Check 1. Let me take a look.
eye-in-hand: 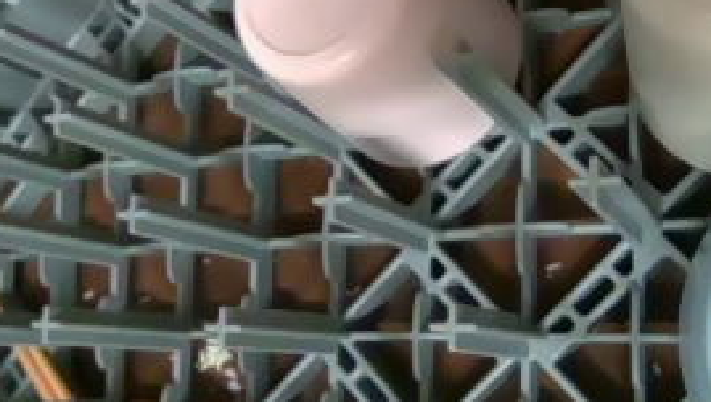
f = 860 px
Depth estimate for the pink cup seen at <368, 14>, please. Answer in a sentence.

In camera coordinates, the pink cup seen at <368, 14> has a depth of 242 mm.

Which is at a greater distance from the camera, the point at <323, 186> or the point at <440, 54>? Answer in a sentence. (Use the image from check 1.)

Of the point at <323, 186> and the point at <440, 54>, the one farther from the camera is the point at <323, 186>.

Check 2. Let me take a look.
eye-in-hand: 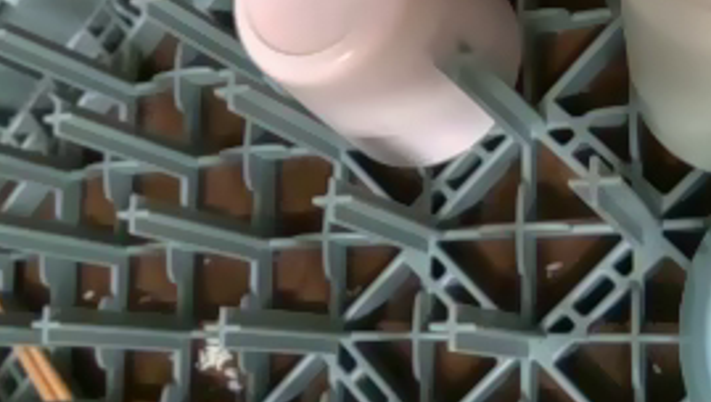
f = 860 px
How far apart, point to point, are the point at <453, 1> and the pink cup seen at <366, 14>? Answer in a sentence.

Measured point to point, the point at <453, 1> and the pink cup seen at <366, 14> are 35 mm apart.

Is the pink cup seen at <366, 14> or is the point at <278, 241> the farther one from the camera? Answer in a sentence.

Between the pink cup seen at <366, 14> and the point at <278, 241>, the more distant from the lens is the point at <278, 241>.

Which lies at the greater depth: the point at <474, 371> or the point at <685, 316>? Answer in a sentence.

Of the two, the point at <474, 371> and the point at <685, 316>, the farther is the point at <474, 371>.

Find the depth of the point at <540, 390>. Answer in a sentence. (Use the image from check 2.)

Judging by eye, the point at <540, 390> is 297 mm from the camera.

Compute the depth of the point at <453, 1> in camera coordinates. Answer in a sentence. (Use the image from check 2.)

In camera coordinates, the point at <453, 1> has a depth of 264 mm.

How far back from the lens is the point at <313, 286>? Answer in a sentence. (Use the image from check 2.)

Looking through the camera, the point at <313, 286> is about 346 mm away.

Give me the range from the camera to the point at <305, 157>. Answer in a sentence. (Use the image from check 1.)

The picture puts the point at <305, 157> at a depth of 357 mm.

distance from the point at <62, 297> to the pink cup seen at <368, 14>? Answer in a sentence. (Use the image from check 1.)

The Euclidean distance from the point at <62, 297> to the pink cup seen at <368, 14> measures 232 mm.

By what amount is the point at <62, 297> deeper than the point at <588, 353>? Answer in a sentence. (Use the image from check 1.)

Along the optical axis, the point at <62, 297> lies beyond the point at <588, 353> by 108 mm.

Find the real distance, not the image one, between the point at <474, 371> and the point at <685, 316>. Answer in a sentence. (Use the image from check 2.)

The real-world distance between the point at <474, 371> and the point at <685, 316> is approximately 99 mm.

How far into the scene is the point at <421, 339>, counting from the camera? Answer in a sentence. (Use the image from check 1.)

The estimated depth of the point at <421, 339> from the camera is 313 mm.

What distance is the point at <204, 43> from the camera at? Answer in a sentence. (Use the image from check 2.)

The range from the camera to the point at <204, 43> is 362 mm.

